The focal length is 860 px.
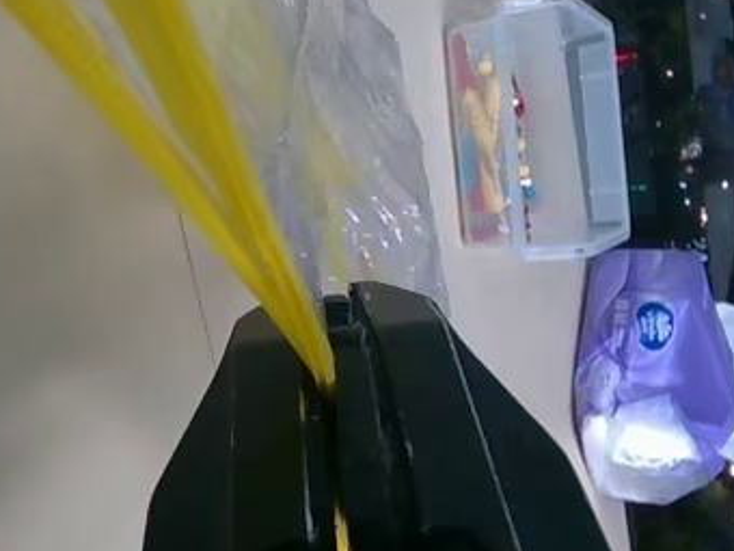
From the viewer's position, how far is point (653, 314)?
50.2 cm

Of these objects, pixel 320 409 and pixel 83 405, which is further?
pixel 83 405

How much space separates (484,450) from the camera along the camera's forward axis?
68 mm

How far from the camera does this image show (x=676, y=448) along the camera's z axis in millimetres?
487

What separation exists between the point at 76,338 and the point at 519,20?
0.873 ft

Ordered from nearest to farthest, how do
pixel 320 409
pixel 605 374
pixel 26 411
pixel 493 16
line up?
1. pixel 320 409
2. pixel 26 411
3. pixel 493 16
4. pixel 605 374

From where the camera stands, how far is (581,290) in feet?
1.692

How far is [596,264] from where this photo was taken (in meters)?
0.533

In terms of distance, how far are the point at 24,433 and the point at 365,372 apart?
0.267 feet

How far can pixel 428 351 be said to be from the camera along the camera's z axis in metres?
0.075

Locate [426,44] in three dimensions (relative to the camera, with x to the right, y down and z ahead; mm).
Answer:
(23, -87, 320)

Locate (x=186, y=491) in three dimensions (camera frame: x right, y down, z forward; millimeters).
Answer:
(-14, 17, 65)

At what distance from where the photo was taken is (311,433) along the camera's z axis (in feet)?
0.229

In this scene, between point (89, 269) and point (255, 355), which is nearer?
point (255, 355)

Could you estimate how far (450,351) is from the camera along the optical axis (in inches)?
2.98

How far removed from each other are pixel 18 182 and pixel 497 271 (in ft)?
0.921

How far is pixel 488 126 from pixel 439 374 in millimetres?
286

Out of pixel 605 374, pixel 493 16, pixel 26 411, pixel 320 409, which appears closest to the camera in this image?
pixel 320 409

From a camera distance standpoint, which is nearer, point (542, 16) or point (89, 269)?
point (89, 269)

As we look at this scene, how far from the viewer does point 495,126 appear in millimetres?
348

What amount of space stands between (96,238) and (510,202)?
9.12 inches

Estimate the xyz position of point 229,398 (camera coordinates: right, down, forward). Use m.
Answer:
(-0.012, 0.010, 0.072)

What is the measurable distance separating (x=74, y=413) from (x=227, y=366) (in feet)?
0.255
